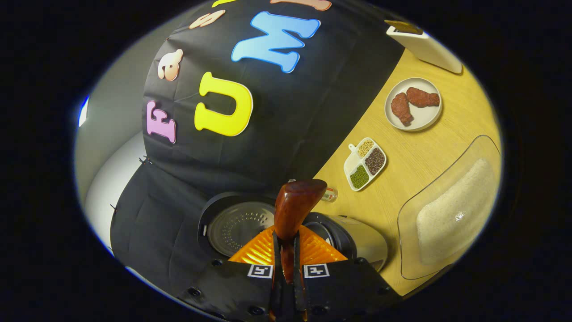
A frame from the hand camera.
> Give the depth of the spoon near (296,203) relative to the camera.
9 centimeters
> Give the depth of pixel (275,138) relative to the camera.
68 centimeters
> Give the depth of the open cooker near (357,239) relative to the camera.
18 centimeters
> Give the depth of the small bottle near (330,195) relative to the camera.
51 centimeters
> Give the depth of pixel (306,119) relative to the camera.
61 centimeters
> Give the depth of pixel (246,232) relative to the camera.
29 centimeters
